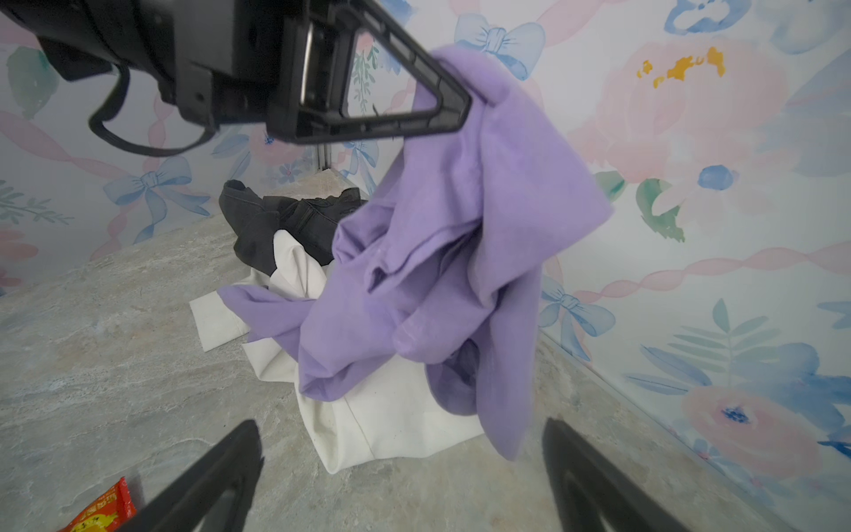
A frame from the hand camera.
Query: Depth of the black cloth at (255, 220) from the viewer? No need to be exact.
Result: Its depth is about 457 millimetres.
